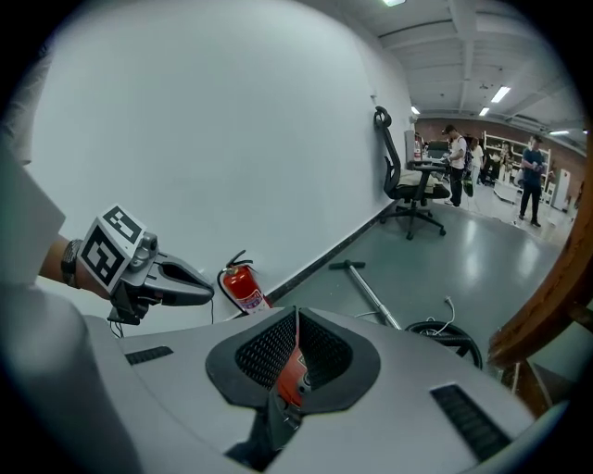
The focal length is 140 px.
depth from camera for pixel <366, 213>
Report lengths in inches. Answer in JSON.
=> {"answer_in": 50.5}
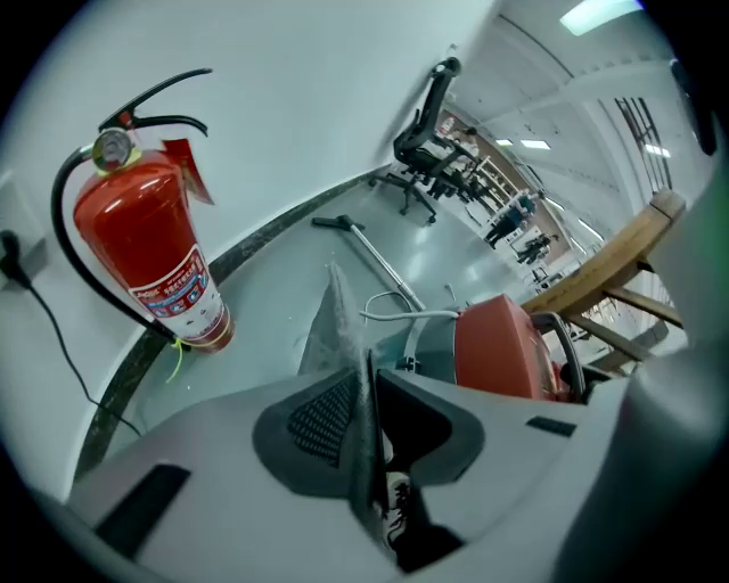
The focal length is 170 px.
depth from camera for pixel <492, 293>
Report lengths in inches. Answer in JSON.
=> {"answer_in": 54.4}
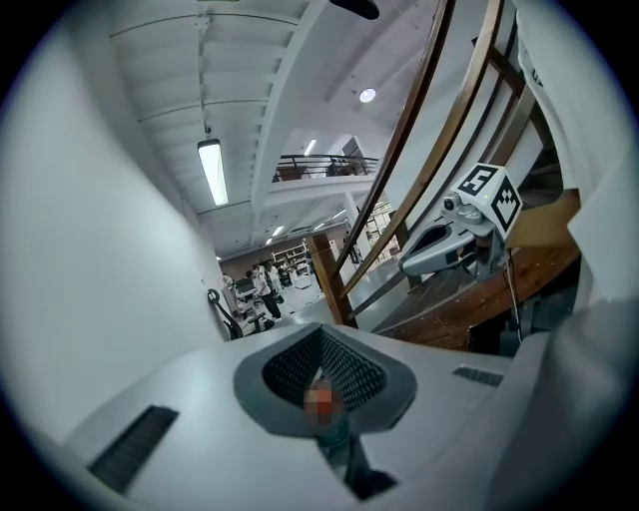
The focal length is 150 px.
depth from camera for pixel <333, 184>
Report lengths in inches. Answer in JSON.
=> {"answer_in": 152.8}
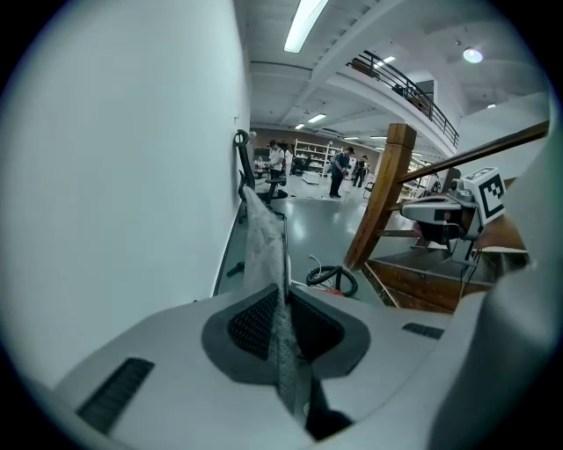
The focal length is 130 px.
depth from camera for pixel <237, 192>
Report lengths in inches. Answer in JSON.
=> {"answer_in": 73.7}
